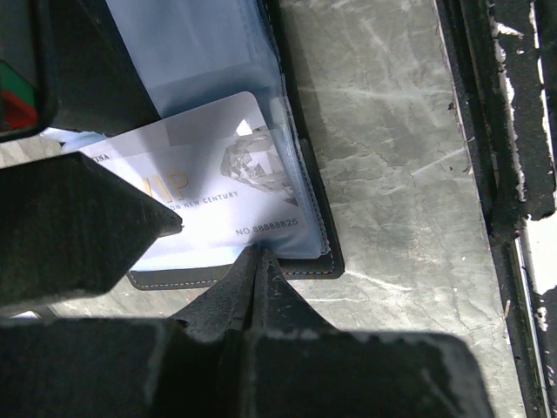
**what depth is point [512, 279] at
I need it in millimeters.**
131 mm

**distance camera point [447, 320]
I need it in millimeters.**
145 mm

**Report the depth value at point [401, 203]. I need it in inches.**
5.1 in

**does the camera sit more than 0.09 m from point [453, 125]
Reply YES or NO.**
YES

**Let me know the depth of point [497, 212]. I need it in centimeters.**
12.2 cm

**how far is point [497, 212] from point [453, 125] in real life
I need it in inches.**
1.3 in

